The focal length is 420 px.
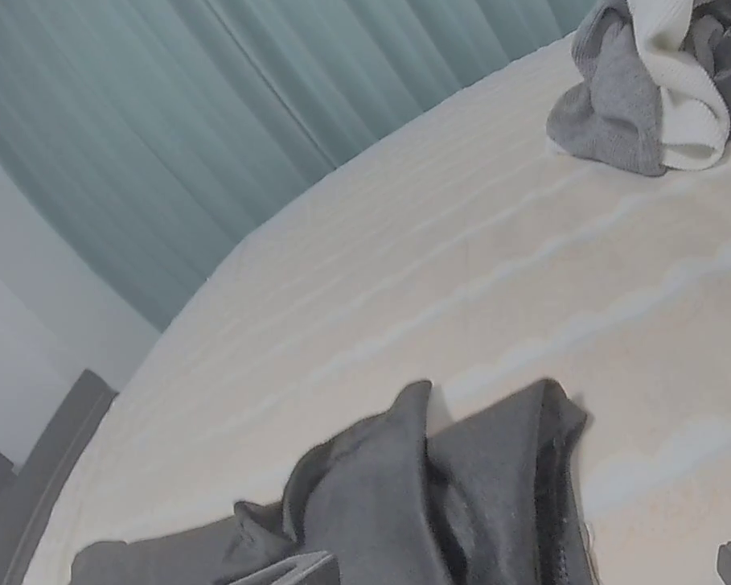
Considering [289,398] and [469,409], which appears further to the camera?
[289,398]

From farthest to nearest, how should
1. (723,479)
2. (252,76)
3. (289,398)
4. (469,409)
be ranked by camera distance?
(252,76), (289,398), (469,409), (723,479)

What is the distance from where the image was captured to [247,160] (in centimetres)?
188.6

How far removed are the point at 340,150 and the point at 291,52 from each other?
1.400 feet

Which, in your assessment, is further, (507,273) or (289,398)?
(289,398)

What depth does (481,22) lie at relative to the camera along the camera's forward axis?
51.31 inches

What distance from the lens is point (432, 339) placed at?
24.7 cm

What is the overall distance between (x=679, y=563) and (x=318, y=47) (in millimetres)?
1776

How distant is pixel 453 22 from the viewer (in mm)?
1332

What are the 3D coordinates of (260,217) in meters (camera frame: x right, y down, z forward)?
(-0.495, -0.347, 2.038)

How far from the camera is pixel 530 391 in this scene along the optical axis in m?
0.142

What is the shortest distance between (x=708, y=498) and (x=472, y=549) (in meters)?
0.081

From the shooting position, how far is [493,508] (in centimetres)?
11.8

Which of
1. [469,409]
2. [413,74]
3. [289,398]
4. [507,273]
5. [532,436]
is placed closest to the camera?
[532,436]

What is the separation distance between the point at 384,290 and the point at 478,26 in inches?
54.11

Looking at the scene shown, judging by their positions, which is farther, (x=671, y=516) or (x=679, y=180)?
(x=679, y=180)

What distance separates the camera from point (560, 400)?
0.139 meters

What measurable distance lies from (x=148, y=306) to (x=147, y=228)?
616mm

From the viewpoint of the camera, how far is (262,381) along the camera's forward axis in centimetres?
39.6

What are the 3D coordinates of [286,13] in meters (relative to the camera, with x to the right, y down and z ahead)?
(-0.355, -1.027, 1.490)

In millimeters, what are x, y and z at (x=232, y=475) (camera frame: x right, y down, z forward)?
(-105, 130, 304)

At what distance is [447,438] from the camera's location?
156 millimetres

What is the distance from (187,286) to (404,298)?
2406 mm
